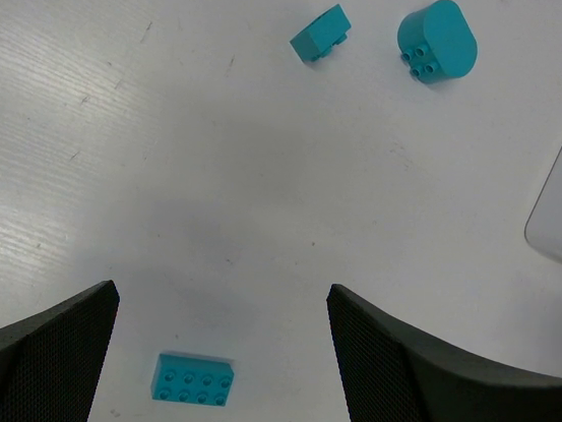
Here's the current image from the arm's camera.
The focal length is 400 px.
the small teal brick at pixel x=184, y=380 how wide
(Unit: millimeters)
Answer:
36 millimeters
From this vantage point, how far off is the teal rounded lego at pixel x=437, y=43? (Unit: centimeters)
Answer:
30.7 centimeters
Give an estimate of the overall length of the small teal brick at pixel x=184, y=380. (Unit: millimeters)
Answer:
64 millimeters
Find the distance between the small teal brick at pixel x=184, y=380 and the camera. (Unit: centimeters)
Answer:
31.8 centimeters
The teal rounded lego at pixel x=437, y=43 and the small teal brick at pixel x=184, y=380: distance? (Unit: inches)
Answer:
13.1 inches
